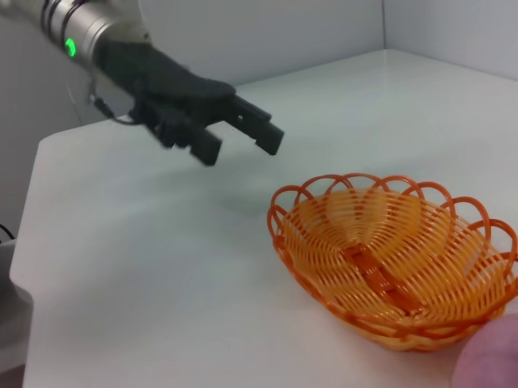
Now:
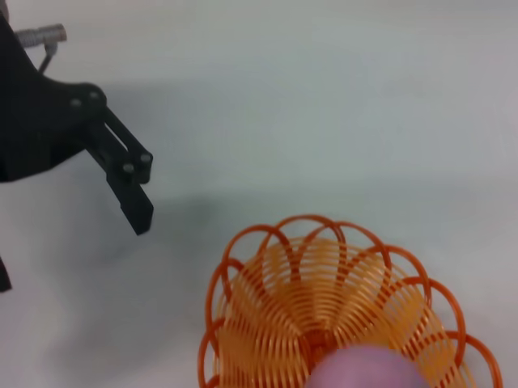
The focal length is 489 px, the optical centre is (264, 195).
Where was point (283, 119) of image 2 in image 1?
[286, 160]
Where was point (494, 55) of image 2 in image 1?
[428, 96]
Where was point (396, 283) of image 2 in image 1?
[397, 197]
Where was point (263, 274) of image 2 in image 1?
[301, 220]
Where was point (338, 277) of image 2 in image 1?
[356, 213]
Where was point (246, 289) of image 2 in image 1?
[293, 229]
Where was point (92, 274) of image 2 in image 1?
[172, 266]
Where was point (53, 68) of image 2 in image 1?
[101, 174]
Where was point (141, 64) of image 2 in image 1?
[168, 158]
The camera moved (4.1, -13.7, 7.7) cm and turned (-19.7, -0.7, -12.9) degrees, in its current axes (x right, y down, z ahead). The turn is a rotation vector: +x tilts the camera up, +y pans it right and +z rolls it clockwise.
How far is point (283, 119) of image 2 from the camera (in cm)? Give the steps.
Match in image 1: (286, 160)
Lens distortion: small
With the camera's turn undone = (286, 160) rotated by (19.7, 0.7, 12.9) degrees = (322, -12)
Disparity in y = -12 - 119 = -131 px
Pixels from centre = -12 - 195 = -207 px
Depth = (focal length * move down - pixels from centre * move ahead) / disparity = (489 * (-13.7) - (-207) * 7.7) / (-131) = (-6699.3 - (-1593.9)) / (-131) = -5105.4 / (-131) = 39.0 cm
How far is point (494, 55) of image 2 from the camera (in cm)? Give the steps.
Match in image 1: (428, 96)
Lens distortion: small
With the camera's turn undone = (428, 96) rotated by (19.7, 0.7, 12.9) degrees = (497, -51)
Disparity in y = -51 - 55 = -106 px
Pixels from centre = -51 - 195 = -246 px
Depth = (focal length * move down - pixels from centre * move ahead) / disparity = (489 * (-13.7) - (-246) * 7.7) / (-106) = (-6699.3 - (-1894.2)) / (-106) = -4805.1 / (-106) = 45.3 cm
